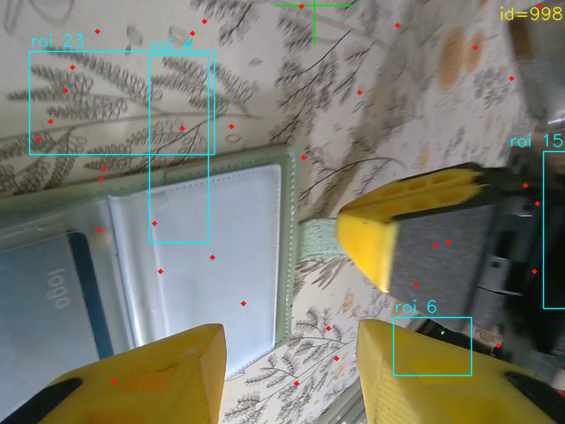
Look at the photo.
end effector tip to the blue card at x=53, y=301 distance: 6.8cm
